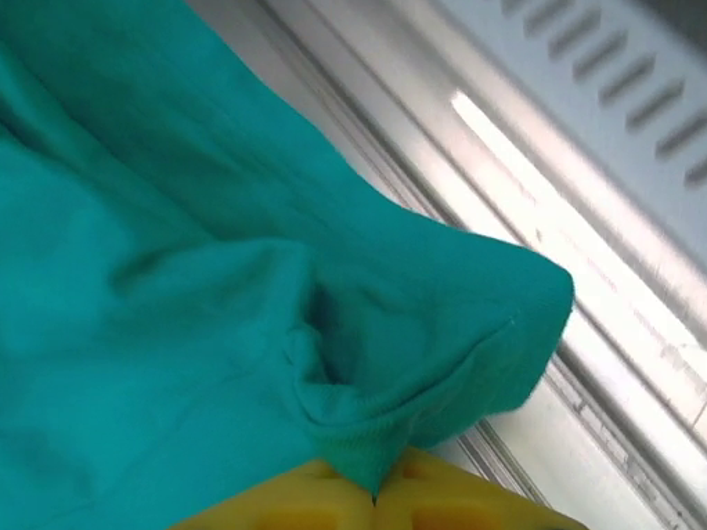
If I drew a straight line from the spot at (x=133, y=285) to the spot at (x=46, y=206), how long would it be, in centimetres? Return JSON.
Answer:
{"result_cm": 2.9}
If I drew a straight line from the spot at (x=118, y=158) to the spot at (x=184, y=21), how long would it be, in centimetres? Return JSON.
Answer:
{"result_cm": 4.8}
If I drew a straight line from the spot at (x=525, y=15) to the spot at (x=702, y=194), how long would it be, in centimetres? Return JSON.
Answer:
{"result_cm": 7.5}
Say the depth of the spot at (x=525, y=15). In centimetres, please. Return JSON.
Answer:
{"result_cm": 16.6}
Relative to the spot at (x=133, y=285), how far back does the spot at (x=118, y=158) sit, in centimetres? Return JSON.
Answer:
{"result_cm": 2.8}
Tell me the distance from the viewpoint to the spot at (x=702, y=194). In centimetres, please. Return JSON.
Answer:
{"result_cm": 14.2}
